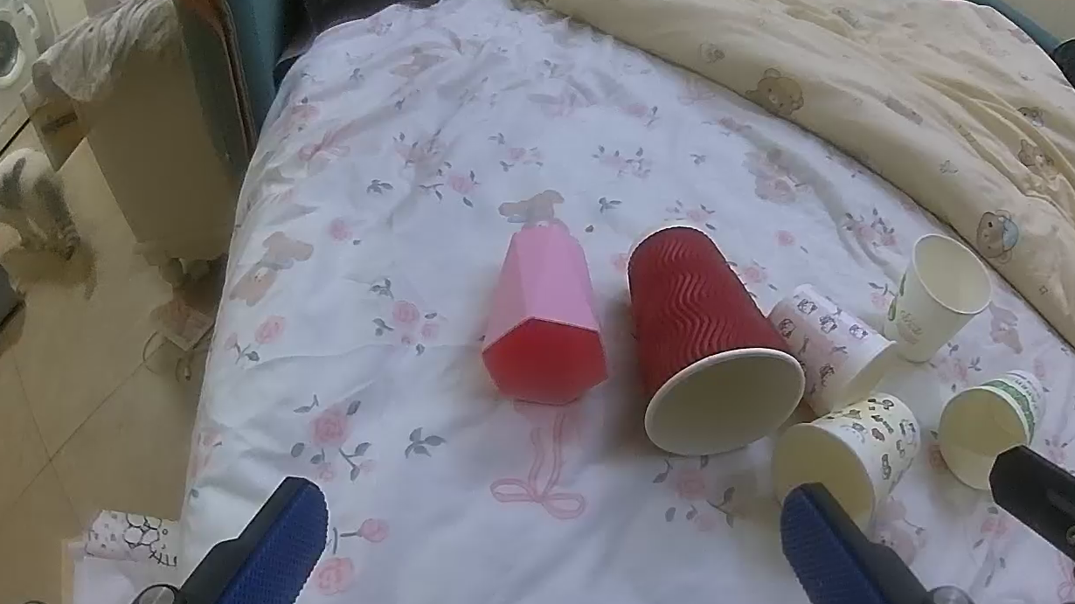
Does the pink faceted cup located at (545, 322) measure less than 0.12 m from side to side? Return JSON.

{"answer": true}

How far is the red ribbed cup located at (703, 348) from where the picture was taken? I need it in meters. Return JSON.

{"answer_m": 0.245}

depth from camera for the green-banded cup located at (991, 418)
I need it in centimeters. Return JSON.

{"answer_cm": 25.8}

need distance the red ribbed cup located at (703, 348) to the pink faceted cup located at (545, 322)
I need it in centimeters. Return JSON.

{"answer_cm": 7.6}

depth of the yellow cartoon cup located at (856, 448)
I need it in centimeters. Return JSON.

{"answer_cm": 22.4}

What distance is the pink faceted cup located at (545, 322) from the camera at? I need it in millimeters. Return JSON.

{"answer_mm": 261}

